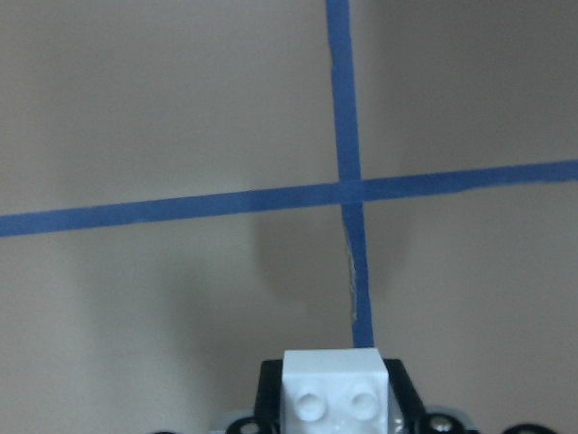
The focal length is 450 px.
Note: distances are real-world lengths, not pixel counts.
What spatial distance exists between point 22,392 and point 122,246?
9.1 centimetres

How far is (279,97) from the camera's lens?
0.201 metres

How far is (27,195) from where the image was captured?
208 mm

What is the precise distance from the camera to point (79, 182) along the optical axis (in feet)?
0.679

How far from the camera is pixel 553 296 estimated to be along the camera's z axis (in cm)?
21.2

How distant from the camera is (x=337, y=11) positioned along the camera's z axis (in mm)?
196

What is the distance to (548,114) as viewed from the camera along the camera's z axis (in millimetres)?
201

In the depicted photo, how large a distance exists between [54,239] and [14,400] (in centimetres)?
8.5

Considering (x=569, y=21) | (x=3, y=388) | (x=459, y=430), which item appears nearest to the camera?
(x=459, y=430)

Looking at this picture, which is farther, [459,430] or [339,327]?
[339,327]

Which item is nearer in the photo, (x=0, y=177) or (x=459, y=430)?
(x=459, y=430)

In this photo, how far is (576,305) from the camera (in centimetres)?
21.3

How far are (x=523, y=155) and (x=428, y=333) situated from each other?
0.305 ft

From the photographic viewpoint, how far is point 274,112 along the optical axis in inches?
7.94

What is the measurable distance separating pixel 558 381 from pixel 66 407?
0.242 m

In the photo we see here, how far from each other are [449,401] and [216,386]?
115mm

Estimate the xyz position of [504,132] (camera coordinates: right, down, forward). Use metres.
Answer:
(0.096, -0.038, 0.202)

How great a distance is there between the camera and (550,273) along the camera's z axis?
0.691 feet

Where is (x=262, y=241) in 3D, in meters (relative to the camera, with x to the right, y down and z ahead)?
(-0.012, 0.011, 0.209)

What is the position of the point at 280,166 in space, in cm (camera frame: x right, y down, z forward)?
(-0.4, -2.3, 20.4)

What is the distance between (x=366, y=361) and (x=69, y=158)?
0.512 feet

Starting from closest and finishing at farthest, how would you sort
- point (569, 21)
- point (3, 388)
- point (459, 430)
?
point (459, 430)
point (569, 21)
point (3, 388)

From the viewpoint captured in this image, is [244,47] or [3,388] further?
[3,388]
